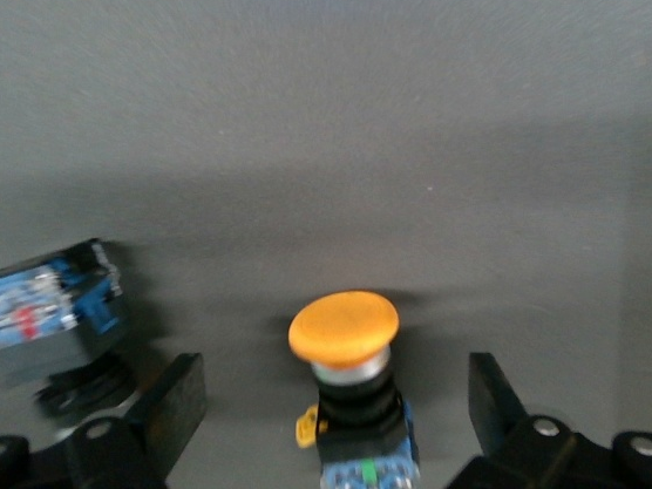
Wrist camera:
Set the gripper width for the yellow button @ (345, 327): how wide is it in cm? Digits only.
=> 3.9
